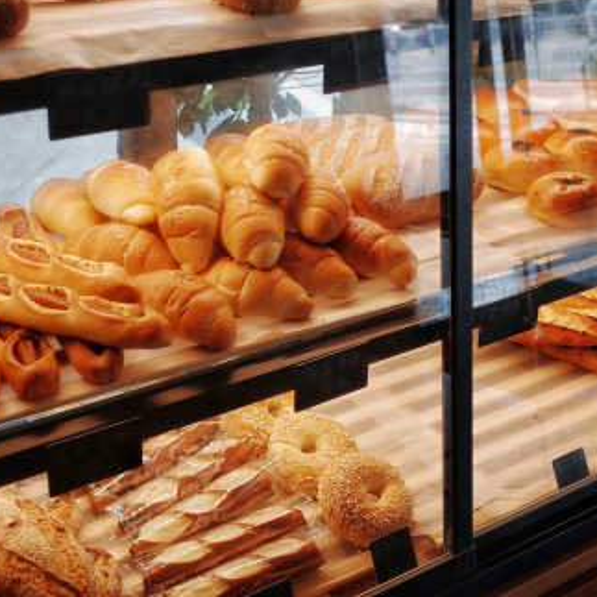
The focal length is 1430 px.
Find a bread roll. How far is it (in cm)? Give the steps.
Pixel: (65, 206)
Edges: (34, 193), (108, 220)
Apparent span = sqrt((108 - 34)**2 + (220 - 193)**2) = 79 px
Actual span ~ 8.4 cm
Depth = focal length * actual span / apparent span = 1430 * 8.4 / 79 = 152.1 cm
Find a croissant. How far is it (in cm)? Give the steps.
Pixel: (189, 206)
Edges: (183, 152), (193, 272)
Apparent span = sqrt((193 - 183)**2 + (272 - 152)**2) = 120 px
Actual span ~ 12.5 cm
Depth = focal length * actual span / apparent span = 1430 * 12.5 / 120 = 149.0 cm
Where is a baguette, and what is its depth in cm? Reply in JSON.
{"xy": [13, 298], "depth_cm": 135.4}
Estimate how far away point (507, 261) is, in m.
1.659
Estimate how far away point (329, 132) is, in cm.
168.5
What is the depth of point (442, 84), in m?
1.448
